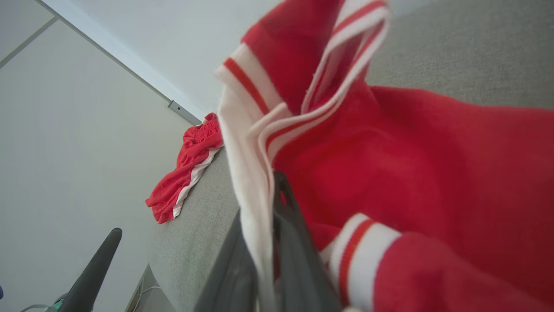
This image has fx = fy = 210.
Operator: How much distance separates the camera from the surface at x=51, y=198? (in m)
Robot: The surface at x=51, y=198 sits about 0.760 m away.
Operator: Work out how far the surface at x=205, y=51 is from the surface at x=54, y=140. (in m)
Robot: I get 0.662 m.
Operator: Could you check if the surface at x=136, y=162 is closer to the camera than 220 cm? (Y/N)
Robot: Y
